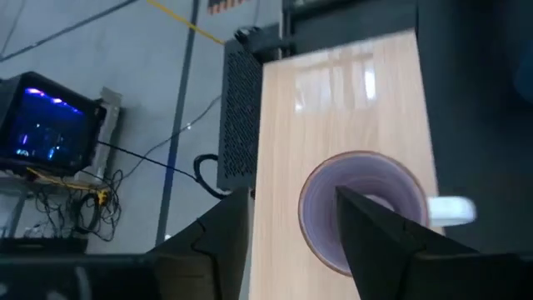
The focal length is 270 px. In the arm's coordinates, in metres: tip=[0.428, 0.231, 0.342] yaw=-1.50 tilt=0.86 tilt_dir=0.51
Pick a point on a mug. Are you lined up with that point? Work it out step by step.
Mug: pixel (323, 207)
Spot straight below the gripper: (364, 240)
Offset right in the image ≈ -0.016 m
Offset up in the image ≈ 0.018 m
Image right, in the arm's axes = (cos(yaw), sin(yaw)) = (cos(-1.50), sin(-1.50)) = (0.071, -0.997)
Image up, in the arm's axes = (-sin(yaw), cos(yaw)) = (0.997, 0.071)
Move = offset right × image right + offset up × image up = -0.016 × (0.071, -0.997) + 0.018 × (0.997, 0.071) = (0.017, 0.017) m
New position = tip + move = (0.428, 0.231) + (0.017, 0.017) = (0.445, 0.248) m
Distance to move = √(0.017² + 0.017²) = 0.024 m
Lined up (within 0.02 m)? 0.024 ≥ 0.02, so no
